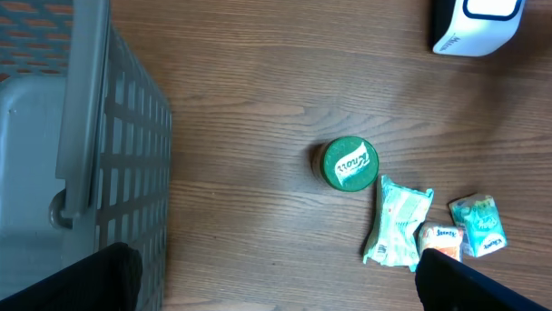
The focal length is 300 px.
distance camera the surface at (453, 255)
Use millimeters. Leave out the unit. 400
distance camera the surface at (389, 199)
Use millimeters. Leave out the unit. 393
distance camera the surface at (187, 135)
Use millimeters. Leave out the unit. 420
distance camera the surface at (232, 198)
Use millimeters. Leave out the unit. 419
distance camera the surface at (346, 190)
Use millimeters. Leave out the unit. 339
